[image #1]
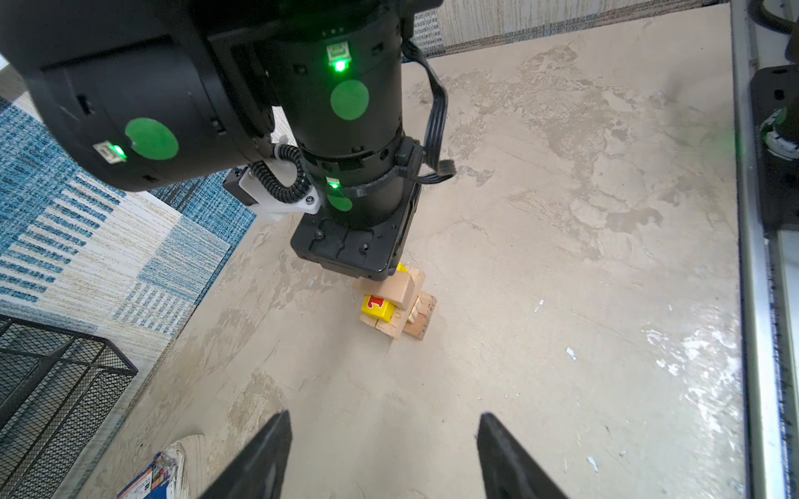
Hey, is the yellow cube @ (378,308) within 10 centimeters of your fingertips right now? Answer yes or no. No.
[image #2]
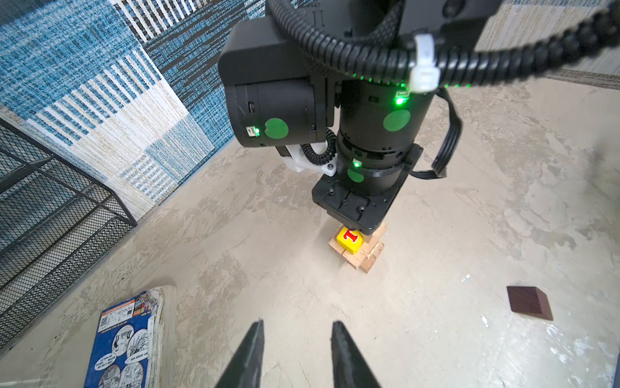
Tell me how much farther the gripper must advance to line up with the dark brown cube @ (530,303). 11.4 centimeters.
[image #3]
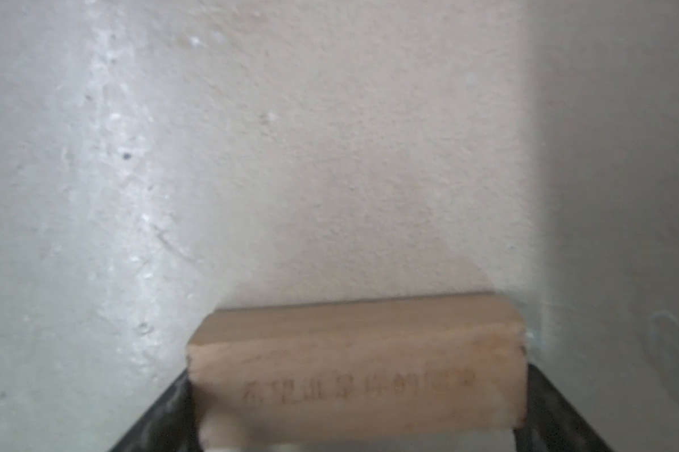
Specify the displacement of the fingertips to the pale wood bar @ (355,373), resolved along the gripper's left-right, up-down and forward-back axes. 0.0 centimeters to the right, then 1.3 centimeters up, then 0.4 centimeters back.
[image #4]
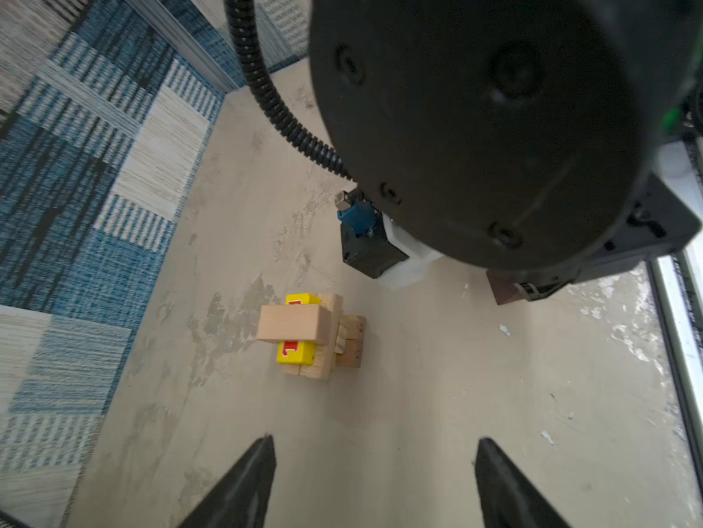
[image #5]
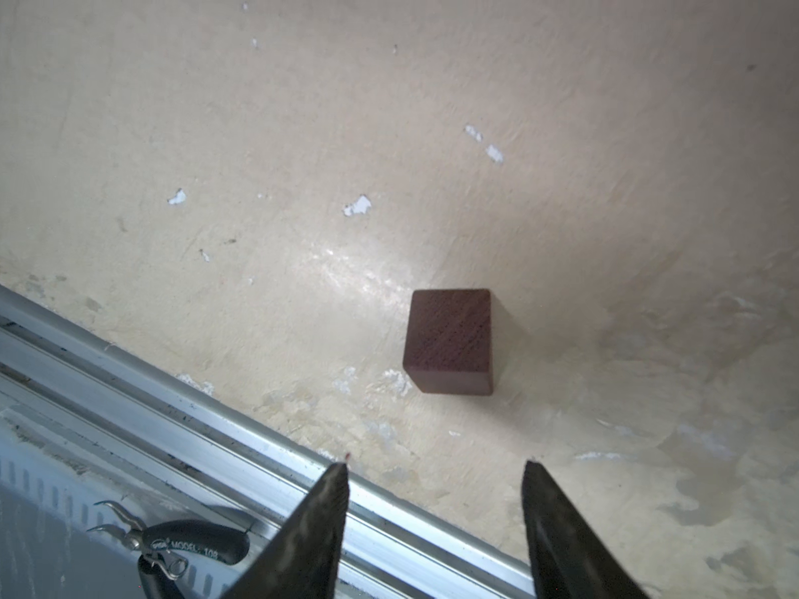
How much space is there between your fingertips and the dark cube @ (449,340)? 4.2 centimeters.
